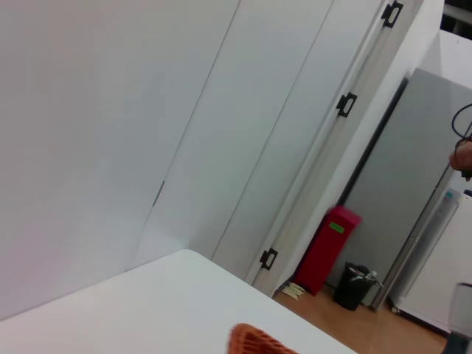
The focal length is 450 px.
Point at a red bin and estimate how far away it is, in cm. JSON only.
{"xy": [329, 250], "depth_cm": 306.1}
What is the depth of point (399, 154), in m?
3.147
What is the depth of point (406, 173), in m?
3.140
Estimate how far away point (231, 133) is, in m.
0.787
